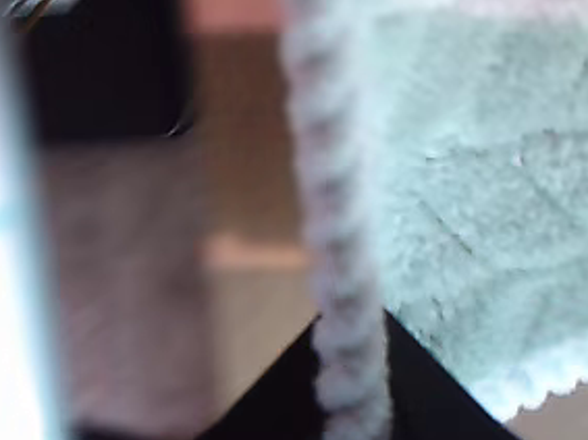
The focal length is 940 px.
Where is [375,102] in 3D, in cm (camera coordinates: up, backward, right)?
(1.8, -14.4, 1.3)

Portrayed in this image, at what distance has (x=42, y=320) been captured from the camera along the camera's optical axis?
0.17 metres

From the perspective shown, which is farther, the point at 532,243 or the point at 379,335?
the point at 532,243

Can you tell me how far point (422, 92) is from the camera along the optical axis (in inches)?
5.67

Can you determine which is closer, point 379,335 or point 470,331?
point 379,335

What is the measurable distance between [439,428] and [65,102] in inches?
3.61

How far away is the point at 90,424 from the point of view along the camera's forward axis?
18.1 centimetres

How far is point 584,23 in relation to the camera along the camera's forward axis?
143 millimetres

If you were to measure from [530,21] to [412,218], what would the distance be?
36 mm

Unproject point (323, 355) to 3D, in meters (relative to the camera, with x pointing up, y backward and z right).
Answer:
(-0.016, -0.114, 0.004)

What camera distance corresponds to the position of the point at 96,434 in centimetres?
18.1

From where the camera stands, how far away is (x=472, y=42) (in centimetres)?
14.2

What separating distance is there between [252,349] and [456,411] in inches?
2.80

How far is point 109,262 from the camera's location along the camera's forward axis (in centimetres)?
16.9

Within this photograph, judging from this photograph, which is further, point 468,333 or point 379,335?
point 468,333

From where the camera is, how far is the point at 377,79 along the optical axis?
0.14 m

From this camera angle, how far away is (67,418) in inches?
7.05

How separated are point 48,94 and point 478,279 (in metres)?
0.08

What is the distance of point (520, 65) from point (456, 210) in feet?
0.08

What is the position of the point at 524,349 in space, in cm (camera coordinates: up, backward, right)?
(-2.1, -15.4, 3.8)

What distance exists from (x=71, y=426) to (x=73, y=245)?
3.6 cm
